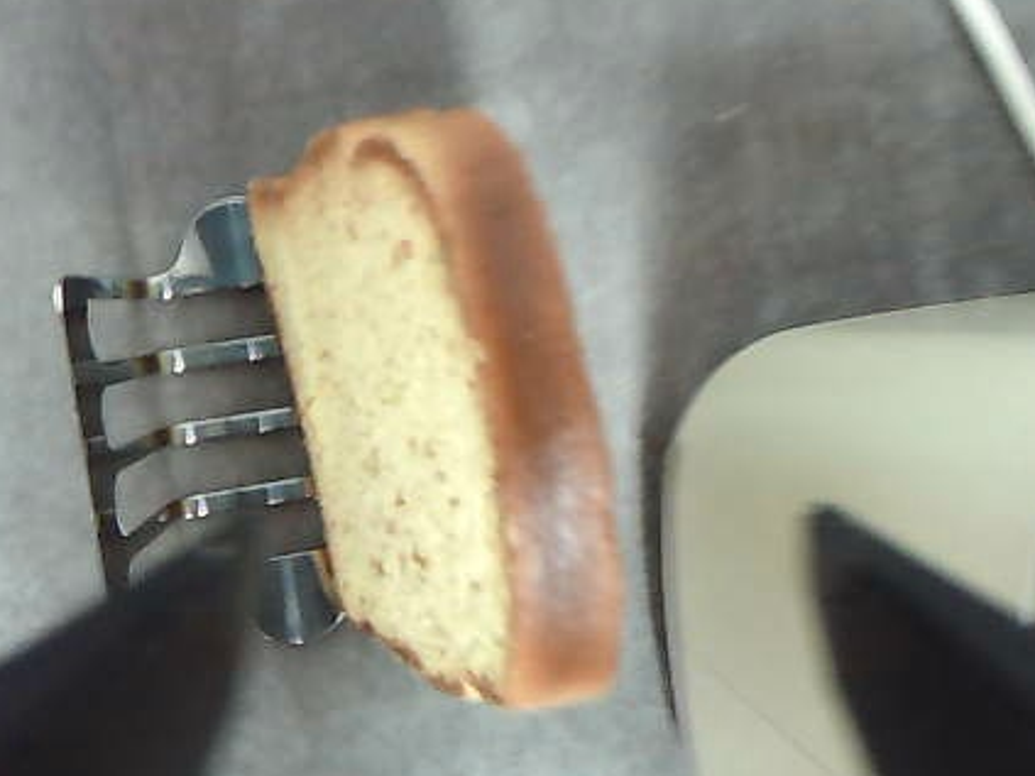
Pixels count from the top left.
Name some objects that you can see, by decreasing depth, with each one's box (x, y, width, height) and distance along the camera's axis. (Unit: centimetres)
1. metal slotted spatula: [54, 196, 286, 448], 29.3 cm
2. bread slice: [250, 110, 371, 597], 18.1 cm

